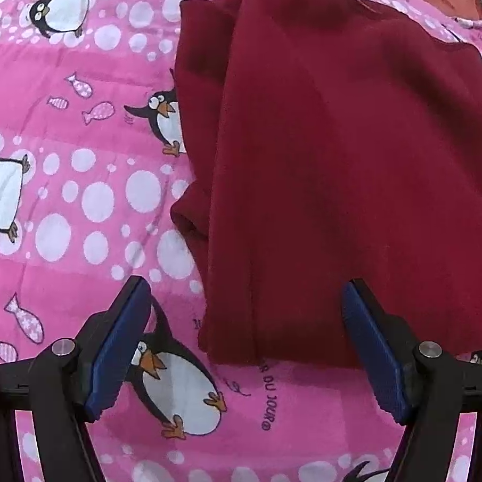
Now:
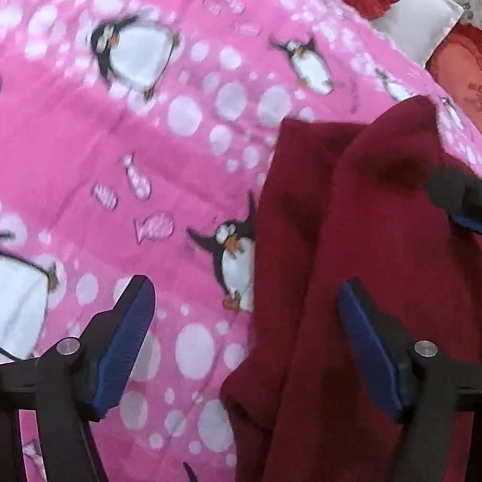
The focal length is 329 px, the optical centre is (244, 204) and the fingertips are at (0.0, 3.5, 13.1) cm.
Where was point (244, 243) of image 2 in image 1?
[174, 105]
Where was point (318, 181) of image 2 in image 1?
[215, 37]
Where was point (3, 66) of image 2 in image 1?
out of view
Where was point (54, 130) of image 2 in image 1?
[14, 76]
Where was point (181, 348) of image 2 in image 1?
[131, 190]
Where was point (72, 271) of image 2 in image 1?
[39, 155]
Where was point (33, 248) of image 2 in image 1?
[10, 149]
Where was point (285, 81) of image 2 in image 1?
out of view
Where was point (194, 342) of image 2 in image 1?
[142, 184]
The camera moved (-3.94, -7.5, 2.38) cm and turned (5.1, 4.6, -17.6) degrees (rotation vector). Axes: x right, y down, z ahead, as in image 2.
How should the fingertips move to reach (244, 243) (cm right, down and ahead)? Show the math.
Same point in image 1: (174, 105)
Lens distortion: small
Without the rotation = (174, 105) rotated by (-5.1, -4.6, 17.6) degrees = (177, 114)
Shift in y = 114 − 243 = -129 px
Pixels from centre = 114 − 204 = -90 px
Depth = (focal length × move down − pixels from centre × move ahead) ÷ shift = (329 × (-7.5) − (-90) × 2.38) ÷ (-129) = (-2467.5 − (-214.2)) ÷ (-129) = -2253.3 ÷ (-129) = 17.5 cm
Right of the camera = (x − centre x) × depth ÷ focal length = (244 − 244) × 17.5 ÷ 329 = 0.0 cm
Down from the camera = (y − centre y) × depth ÷ focal length = (243 − 204) × 17.5 ÷ 329 = 2.1 cm
Offset = (right, down, depth) − fingertips = (0.0, 2.1, 17.5) − (0.0, 3.5, 13.1) = (0.0, -1.4, 4.4) cm
Is that point where the fingertips would close? no
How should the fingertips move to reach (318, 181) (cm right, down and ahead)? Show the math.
Same point in image 1: (215, 37)
Lens distortion: too large to triangulate
Depth ≈ 16.2 cm
Right of the camera = (x − centre x) × depth ÷ focal length = (318 − 244) × 16.2 ÷ 329 = 3.6 cm
Down from the camera = (y − centre y) × depth ÷ focal length = (181 − 204) × 16.2 ÷ 329 = -1.1 cm
Offset = (right, down, depth) − fingertips = (3.6, -1.1, 16.2) − (0.0, 3.5, 13.1) = (3.6, -4.6, 3.1) cm
Is that point where the fingertips would close? no
